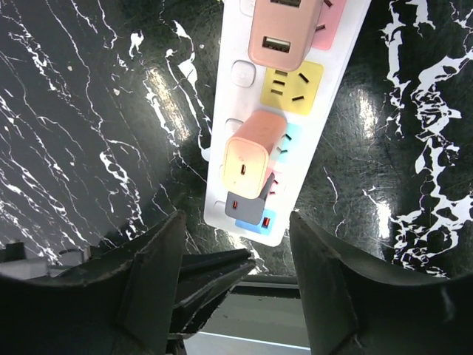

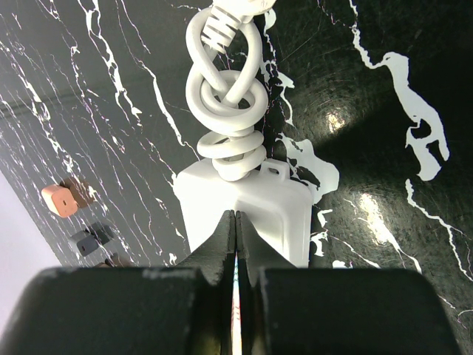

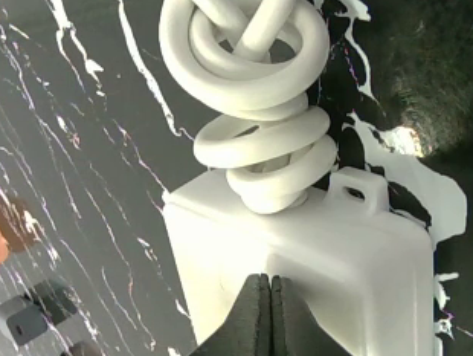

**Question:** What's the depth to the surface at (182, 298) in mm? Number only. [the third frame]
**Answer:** 275

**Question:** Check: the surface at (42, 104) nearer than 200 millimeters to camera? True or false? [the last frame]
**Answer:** false

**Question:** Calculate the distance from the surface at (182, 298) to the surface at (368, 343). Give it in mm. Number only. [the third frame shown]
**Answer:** 155

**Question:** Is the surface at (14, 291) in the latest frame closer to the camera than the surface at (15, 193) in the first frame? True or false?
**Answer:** false

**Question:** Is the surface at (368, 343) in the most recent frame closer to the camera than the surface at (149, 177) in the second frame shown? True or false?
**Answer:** true

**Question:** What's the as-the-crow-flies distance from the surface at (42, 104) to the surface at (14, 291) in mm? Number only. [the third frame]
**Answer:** 289

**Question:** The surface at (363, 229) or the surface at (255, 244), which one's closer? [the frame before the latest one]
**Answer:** surface at (255, 244)

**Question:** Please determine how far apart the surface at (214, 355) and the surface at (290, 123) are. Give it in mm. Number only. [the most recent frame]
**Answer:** 64

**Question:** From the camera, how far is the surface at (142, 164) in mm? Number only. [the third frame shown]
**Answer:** 247

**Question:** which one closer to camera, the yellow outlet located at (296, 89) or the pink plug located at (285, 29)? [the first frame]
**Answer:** pink plug

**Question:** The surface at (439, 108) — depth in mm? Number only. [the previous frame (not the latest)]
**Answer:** 103

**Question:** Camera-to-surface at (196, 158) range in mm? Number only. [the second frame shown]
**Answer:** 203

